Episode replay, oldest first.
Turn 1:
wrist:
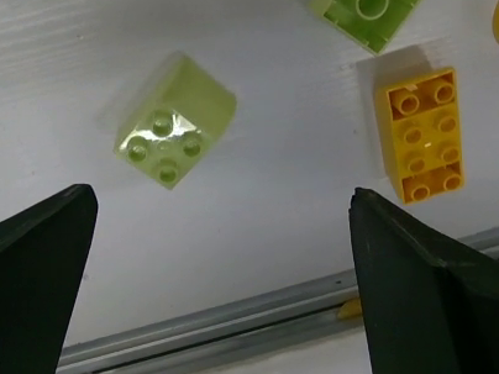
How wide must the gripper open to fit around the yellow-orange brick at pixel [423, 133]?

3.5 cm.

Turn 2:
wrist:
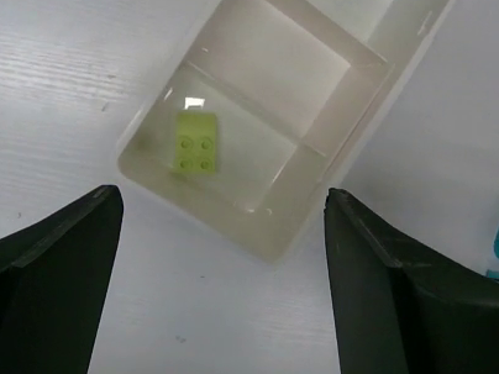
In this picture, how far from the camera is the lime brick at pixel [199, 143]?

38.6 cm.

